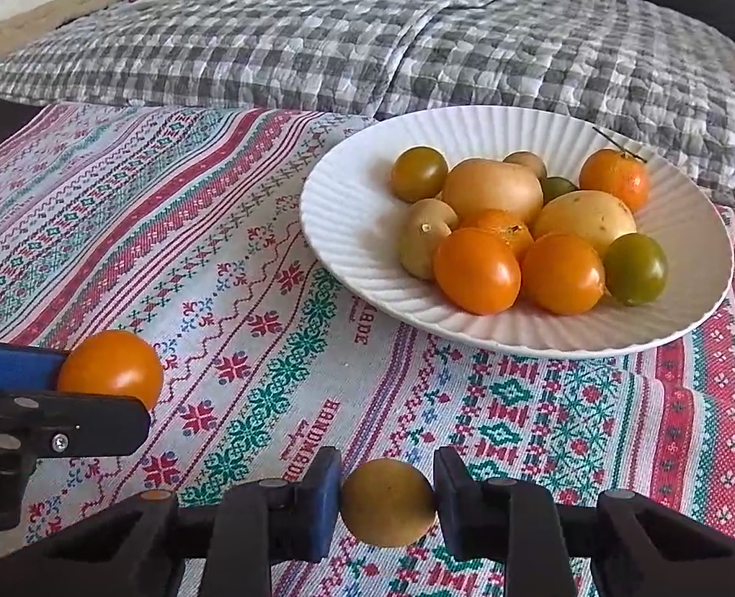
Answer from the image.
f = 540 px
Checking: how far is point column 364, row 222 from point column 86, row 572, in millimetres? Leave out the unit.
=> 217
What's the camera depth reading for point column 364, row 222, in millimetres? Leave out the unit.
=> 259
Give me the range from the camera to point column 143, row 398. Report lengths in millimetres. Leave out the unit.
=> 155
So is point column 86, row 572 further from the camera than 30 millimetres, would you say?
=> yes
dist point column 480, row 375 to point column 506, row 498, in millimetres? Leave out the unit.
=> 117
